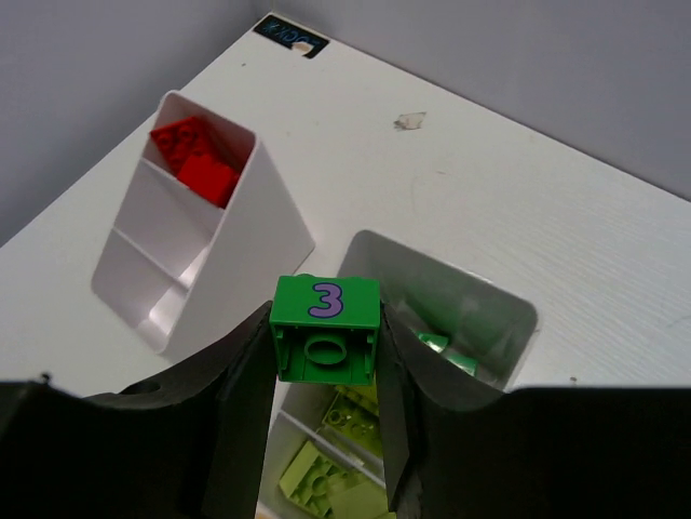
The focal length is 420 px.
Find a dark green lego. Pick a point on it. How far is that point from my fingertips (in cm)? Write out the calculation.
Where the fingertips would meet: pixel (327, 313), depth ≈ 14.9 cm
Dark green lego: pixel (325, 318), depth ≈ 12.1 cm
Forward = object depth − fingertip depth = 12.1 − 14.9 = -2.8 cm
Right of the fingertips ≈ 0.1 cm
Down from the fingertips ≈ -0.2 cm
Distance = √(forward² + right² + down²) = √((-2.8)² + 0.1² + (-0.2)²) = 2.8 cm
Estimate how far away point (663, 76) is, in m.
0.266
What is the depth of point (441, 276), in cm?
20.4
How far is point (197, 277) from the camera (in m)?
0.264
